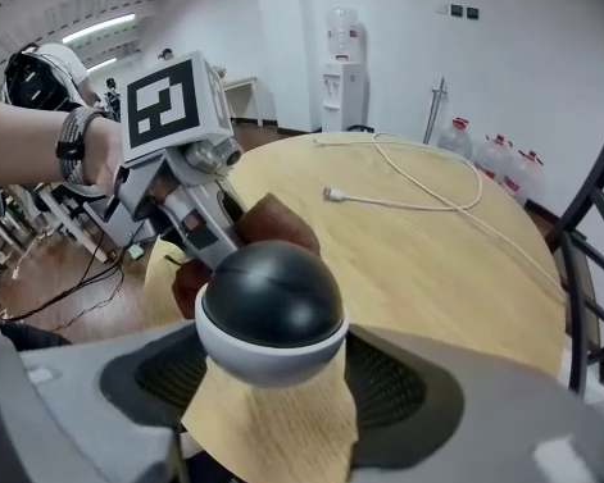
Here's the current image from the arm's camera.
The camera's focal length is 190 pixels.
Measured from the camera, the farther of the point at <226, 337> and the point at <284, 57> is the point at <284, 57>.
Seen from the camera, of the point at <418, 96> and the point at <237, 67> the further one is the point at <237, 67>.
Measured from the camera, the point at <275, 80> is 5.7 feet away.
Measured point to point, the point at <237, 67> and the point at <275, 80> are 2.5 feet apart.
